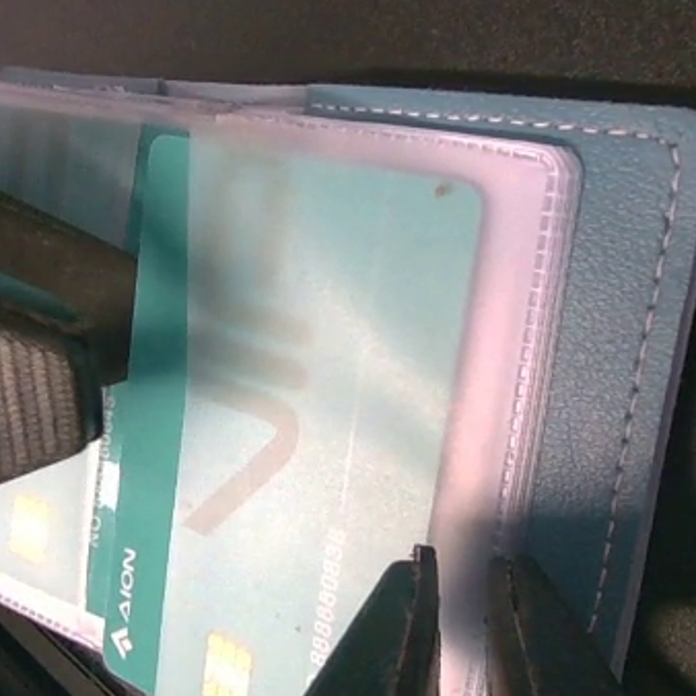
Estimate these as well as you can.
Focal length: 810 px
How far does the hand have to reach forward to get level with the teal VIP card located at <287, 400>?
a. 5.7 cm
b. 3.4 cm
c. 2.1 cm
c. 2.1 cm

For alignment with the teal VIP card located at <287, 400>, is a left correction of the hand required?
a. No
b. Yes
b. Yes

